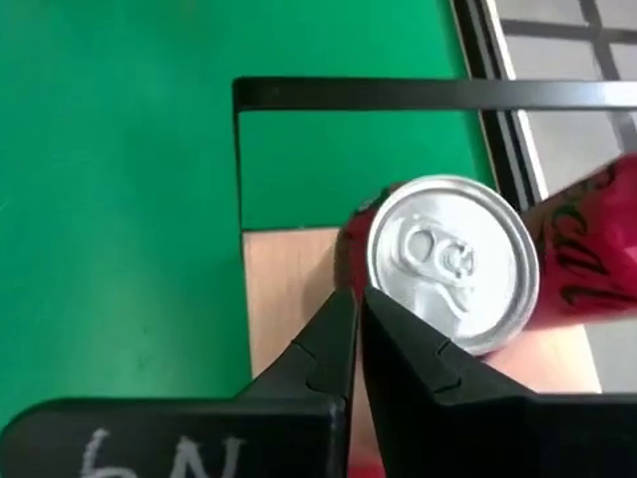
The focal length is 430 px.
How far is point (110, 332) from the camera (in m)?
0.263
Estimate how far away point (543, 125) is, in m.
1.429
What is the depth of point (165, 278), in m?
0.278
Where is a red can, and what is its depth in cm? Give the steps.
Pixel: (451, 266)
Edge pixels: (358, 211), (535, 297)
Span in the image = √((535 - 358)² + (297 - 211)²) = 197 px
True span ≈ 6.1 cm
Depth = focal length · true span / span in the image = 430 · 6.1 / 197 = 13.3 cm
